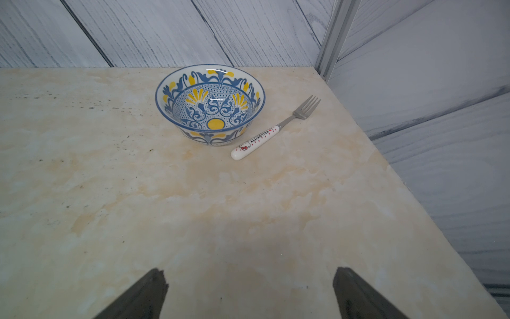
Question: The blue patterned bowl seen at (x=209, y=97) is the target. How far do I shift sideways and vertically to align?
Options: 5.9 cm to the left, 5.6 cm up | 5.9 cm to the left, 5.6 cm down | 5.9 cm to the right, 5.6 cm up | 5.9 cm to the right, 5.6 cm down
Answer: 5.9 cm to the left, 5.6 cm up

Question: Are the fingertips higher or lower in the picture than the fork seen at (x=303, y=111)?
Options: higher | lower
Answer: lower

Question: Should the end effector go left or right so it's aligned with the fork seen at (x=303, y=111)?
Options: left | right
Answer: right

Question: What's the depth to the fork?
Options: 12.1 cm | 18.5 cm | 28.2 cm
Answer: 28.2 cm

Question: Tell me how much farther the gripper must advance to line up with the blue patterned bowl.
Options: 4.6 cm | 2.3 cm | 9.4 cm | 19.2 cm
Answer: 19.2 cm

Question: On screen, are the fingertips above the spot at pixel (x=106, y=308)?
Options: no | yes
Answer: yes

